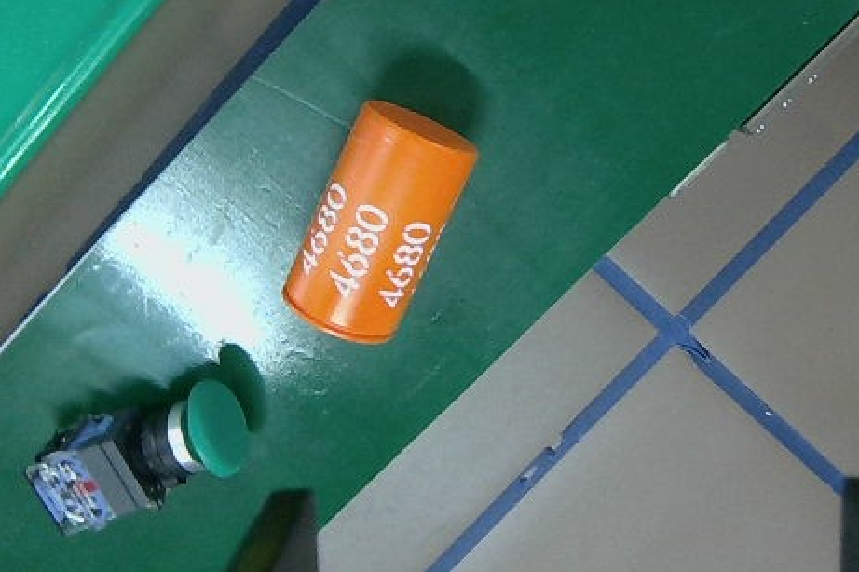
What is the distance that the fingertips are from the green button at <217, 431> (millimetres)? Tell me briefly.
Around 231 mm, I'd say.
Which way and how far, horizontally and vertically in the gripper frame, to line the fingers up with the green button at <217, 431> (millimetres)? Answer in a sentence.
It's 130 mm to the left and 60 mm down in the gripper's frame.
